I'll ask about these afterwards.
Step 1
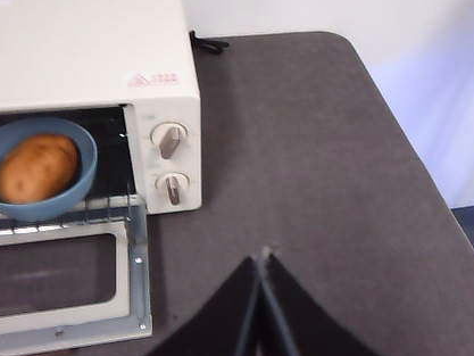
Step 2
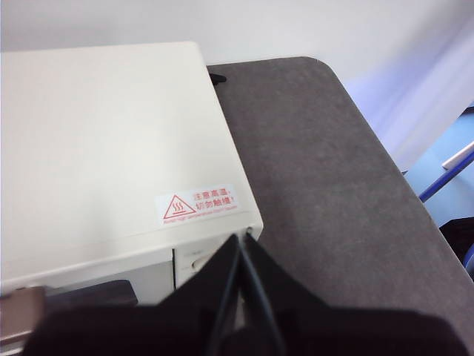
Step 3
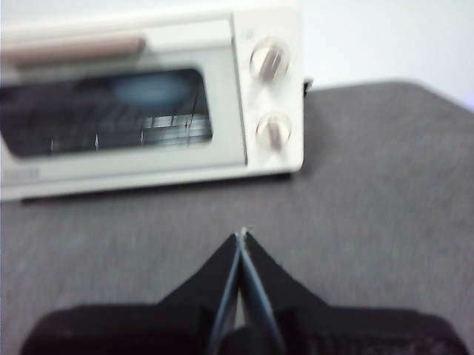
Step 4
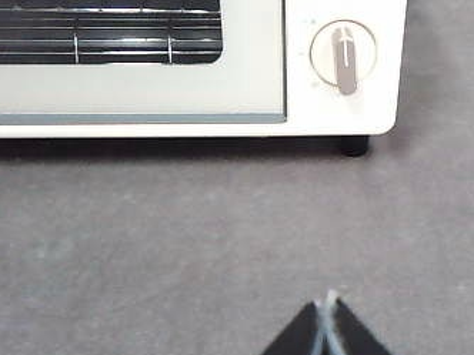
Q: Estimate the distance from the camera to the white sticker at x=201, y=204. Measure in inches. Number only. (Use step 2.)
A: 9.2
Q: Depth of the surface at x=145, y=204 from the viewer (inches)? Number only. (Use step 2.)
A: 9.0
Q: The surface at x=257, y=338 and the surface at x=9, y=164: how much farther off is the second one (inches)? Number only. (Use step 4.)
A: 5.0
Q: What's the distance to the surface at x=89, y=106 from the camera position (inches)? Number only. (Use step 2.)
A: 10.6
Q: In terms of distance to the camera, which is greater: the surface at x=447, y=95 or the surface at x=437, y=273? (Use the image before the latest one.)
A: surface at x=447, y=95
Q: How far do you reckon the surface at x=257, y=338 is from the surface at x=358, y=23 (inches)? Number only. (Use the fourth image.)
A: 6.7
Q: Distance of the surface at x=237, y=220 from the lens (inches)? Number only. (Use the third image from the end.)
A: 9.1
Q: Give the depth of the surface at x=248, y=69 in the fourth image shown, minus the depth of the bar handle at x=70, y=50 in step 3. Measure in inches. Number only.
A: 2.7
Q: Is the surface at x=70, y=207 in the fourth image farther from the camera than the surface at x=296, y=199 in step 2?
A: Nope.
